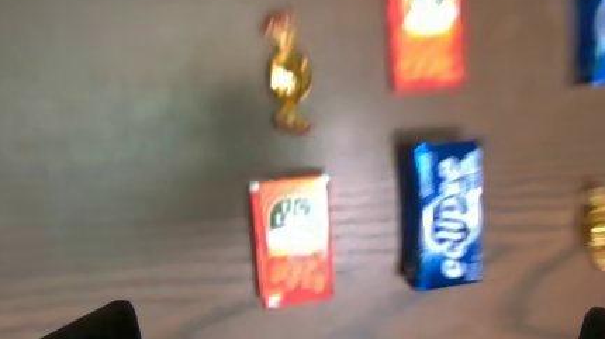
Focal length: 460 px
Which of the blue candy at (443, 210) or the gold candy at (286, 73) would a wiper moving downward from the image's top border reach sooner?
the gold candy

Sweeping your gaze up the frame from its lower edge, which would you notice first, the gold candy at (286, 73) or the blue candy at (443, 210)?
the blue candy

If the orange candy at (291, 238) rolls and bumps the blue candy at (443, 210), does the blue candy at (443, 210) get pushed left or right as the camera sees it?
right

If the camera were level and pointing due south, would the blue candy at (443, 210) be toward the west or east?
west

